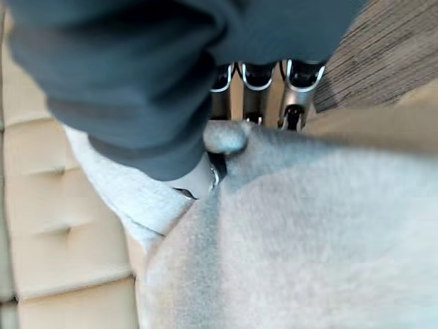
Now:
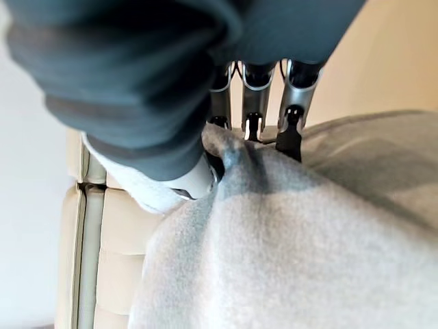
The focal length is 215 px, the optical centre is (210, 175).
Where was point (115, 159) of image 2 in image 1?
on the gripper
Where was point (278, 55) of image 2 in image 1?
on the gripper
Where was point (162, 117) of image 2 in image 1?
on the gripper
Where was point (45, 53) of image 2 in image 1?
on the gripper
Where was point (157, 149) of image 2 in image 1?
on the gripper
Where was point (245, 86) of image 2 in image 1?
on the gripper
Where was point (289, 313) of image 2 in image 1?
out of view
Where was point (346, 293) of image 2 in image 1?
out of view
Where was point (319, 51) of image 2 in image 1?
on the gripper
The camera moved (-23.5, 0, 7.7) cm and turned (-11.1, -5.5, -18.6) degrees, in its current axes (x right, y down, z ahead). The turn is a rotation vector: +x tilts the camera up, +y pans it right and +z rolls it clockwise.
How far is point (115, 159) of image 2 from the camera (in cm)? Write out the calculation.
Match in image 1: it moves with the camera, so can't triangulate
Depth: about 6.9 cm
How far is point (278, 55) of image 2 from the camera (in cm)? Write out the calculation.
Match in image 1: it moves with the camera, so can't triangulate
Depth: about 8.3 cm
